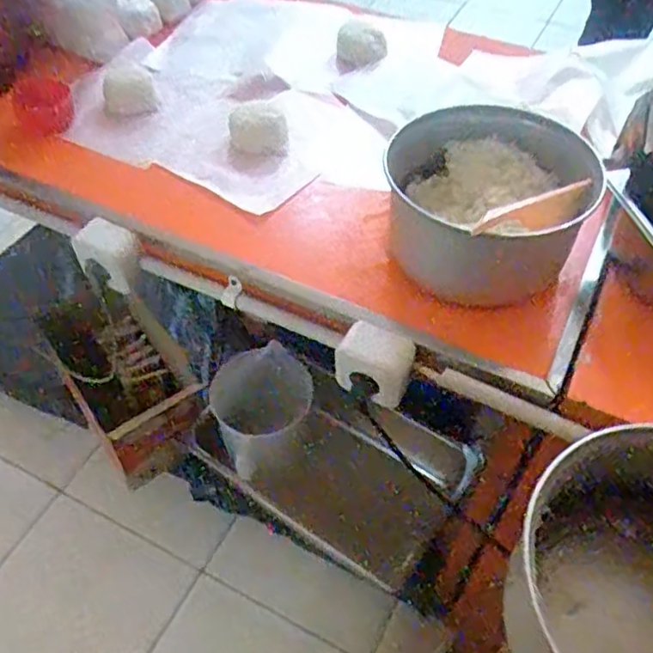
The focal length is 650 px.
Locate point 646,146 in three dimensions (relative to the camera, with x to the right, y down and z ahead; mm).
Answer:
(399, -224, 805)

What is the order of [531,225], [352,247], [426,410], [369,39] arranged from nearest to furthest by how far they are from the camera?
[531,225], [426,410], [352,247], [369,39]

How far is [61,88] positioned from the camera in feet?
3.037

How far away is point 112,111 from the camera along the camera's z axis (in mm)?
967

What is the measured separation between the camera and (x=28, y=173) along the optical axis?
776mm

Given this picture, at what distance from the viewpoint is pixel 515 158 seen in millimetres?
782

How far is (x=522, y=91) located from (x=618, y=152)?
0.262m

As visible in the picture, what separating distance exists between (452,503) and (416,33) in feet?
2.638

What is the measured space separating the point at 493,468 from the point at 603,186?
1.115ft

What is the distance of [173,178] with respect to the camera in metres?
0.839

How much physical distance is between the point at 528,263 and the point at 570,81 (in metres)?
0.424

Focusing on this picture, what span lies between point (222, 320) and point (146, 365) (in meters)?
0.115

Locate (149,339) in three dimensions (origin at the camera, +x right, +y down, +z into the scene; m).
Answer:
(-0.216, 0.016, 0.793)

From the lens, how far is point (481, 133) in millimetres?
778

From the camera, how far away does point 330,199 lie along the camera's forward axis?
88.3 centimetres

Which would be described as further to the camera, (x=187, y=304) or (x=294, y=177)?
(x=294, y=177)

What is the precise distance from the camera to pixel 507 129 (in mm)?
774

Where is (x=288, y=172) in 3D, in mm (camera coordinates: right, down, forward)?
(-58, -233, 978)

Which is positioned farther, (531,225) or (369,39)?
(369,39)

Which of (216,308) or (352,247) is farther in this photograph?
(352,247)

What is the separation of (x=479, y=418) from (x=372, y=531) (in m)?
0.197

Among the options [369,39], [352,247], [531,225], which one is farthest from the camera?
[369,39]

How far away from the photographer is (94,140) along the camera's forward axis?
997mm
